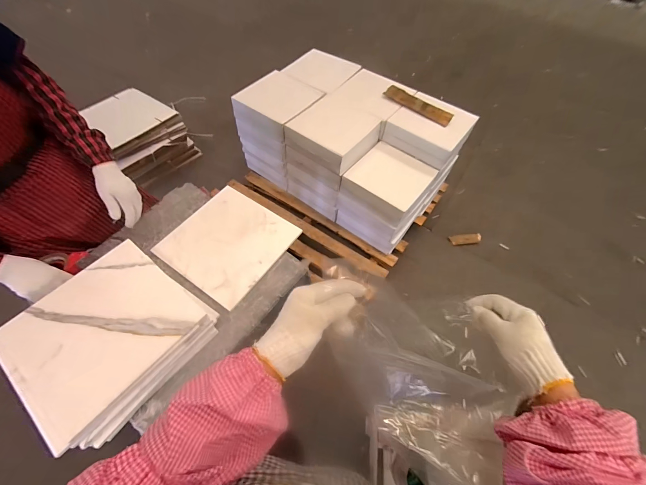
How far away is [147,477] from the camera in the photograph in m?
0.265

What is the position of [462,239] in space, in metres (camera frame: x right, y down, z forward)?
(0.765, -0.014, 1.609)

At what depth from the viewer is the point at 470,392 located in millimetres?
408

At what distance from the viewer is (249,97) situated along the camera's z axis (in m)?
1.389

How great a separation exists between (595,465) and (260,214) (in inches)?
32.52

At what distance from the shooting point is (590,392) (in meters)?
1.394

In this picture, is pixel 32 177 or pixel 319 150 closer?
pixel 32 177

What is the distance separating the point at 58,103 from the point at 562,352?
213.4cm

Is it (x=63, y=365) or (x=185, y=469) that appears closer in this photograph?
(x=185, y=469)

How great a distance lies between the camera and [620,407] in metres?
1.372

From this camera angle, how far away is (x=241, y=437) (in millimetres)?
326

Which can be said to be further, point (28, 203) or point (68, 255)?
point (68, 255)

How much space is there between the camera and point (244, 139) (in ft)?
5.138

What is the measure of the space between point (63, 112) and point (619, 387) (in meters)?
2.299

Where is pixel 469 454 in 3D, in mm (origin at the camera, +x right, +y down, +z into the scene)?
(184, 267, 368)

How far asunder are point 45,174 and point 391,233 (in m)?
1.139

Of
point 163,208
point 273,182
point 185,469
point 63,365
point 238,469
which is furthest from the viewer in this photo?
point 273,182

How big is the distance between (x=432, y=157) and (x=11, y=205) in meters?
1.390

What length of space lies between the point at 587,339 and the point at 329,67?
6.188 ft

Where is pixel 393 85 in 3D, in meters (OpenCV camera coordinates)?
(0.355, -0.788, 1.470)

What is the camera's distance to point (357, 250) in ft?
4.783

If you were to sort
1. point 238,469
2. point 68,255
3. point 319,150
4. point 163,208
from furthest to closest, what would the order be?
1. point 319,150
2. point 163,208
3. point 68,255
4. point 238,469

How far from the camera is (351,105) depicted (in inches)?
56.32
